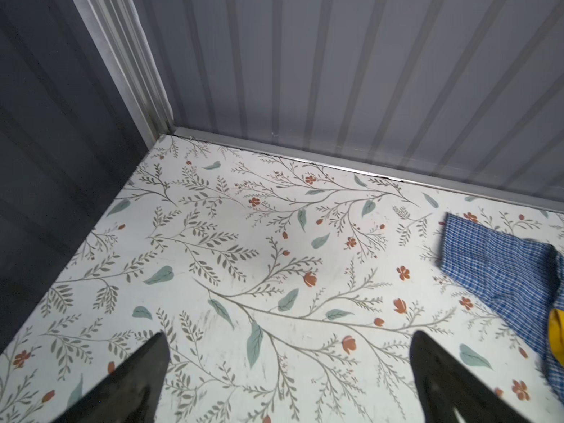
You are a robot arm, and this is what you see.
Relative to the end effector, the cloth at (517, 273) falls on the right.
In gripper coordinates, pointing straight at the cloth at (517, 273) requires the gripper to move down.
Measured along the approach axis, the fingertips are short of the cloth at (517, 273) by 16.5 centimeters.
